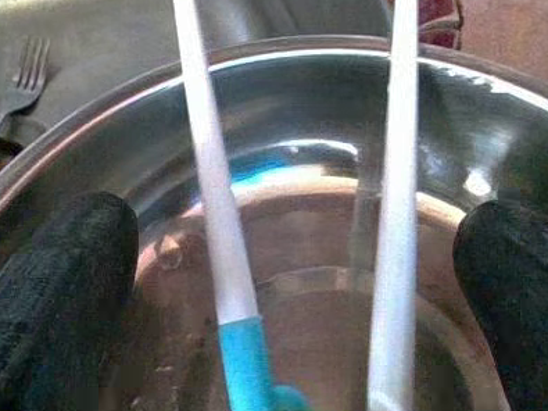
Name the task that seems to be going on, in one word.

Dishwashing

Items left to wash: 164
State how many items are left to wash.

There are 164 items left to wash.

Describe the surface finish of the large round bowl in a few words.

Shiny, reflective metal

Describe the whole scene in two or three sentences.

A shiny metal bowl fills most of the view, with two long pale sticks or handles reaching into it, one of them with a bright blue section. Dark gripper fingers show at the left and right edges. A metal fork lies outside the bowl at the upper left, and something dark red is partly visible at the top.

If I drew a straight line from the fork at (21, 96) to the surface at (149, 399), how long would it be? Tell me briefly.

~12.2 in

